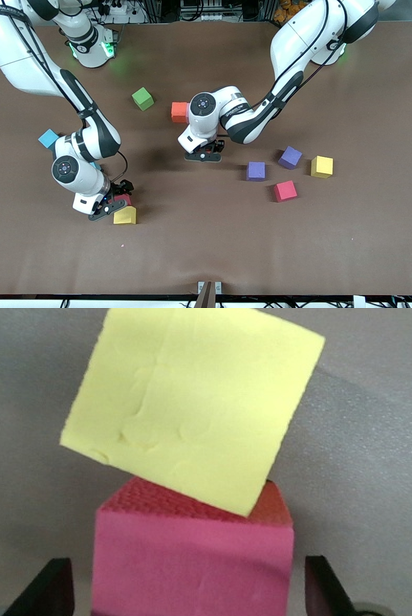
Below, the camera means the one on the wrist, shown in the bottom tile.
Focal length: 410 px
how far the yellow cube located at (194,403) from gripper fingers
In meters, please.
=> Roughly 0.078 m.
